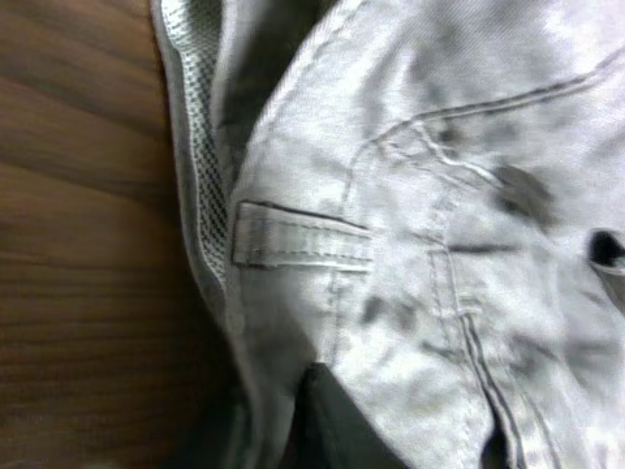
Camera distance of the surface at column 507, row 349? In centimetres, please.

18.6cm

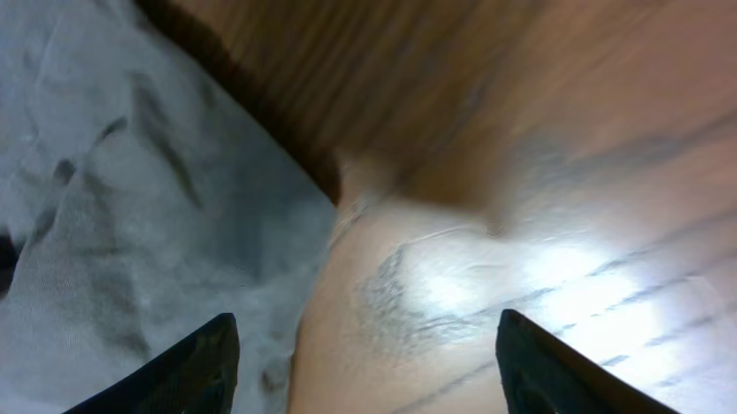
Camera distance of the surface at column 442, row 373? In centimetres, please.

13.8cm

